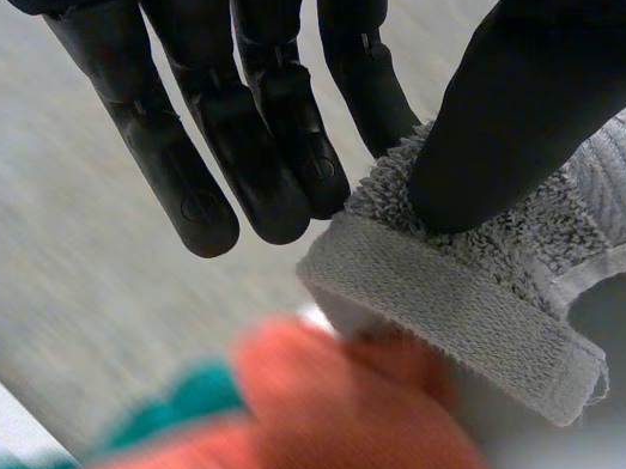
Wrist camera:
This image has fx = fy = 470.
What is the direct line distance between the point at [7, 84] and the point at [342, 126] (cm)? around 35.8 cm
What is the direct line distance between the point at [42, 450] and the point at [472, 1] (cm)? around 69.7 cm
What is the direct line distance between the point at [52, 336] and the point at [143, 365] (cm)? around 10.1 cm
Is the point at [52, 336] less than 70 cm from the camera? yep
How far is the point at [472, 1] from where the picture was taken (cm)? around 57.0 cm
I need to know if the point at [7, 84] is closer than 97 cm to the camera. yep
